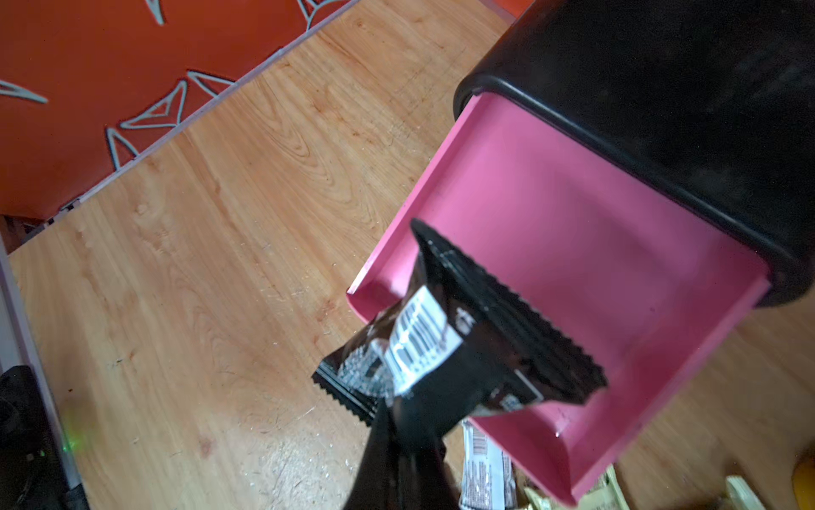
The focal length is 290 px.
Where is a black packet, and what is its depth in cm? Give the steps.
Position in the image: (459, 353)
Endpoints: (399, 443), (516, 294)
Apparent size = √((516 - 399)² + (443 - 294)²) = 189 px
True size ≈ 4.5 cm
Depth = focal length · true size / apparent size = 290 · 4.5 / 189 = 6.9 cm
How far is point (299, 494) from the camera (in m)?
0.27
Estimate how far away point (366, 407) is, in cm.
9.2
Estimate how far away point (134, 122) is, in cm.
41.7
